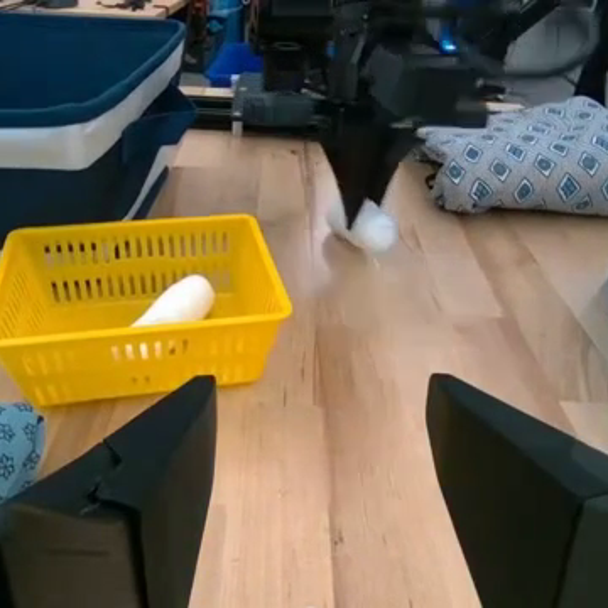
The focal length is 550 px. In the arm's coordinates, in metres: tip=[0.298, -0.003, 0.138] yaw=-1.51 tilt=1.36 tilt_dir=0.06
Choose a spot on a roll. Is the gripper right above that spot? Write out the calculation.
Roll: pixel (370, 228)
Where the gripper would land: below the picture
Error right in the picture: about 0.068 m
Error up in the picture: about 0.302 m
Picture right, in the arm's axes = (cos(yaw), sin(yaw)) = (cos(-1.51), sin(-1.51)) = (0.061, -0.998)
Picture up, in the arm's axes = (-sin(yaw), cos(yaw)) = (0.998, 0.061)
Move = error right * picture right + error up * picture up = 0.068 * (0.061, -0.998) + 0.302 * (0.998, 0.061) = (0.306, -0.049) m
Goal = tip + move = (0.298, -0.003) + (0.306, -0.049) = (0.604, -0.052) m
Length of the move = sqrt(0.306^2 + (-0.049)^2) = 0.310 m
Lined up (within 0.02 m)? 0.310 >= 0.02, so no
